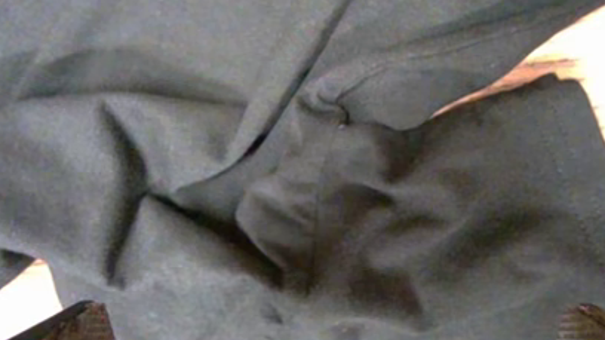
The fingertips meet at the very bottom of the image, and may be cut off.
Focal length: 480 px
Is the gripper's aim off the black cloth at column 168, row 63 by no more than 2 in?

No.

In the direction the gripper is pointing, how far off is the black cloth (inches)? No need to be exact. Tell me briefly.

5 in more.

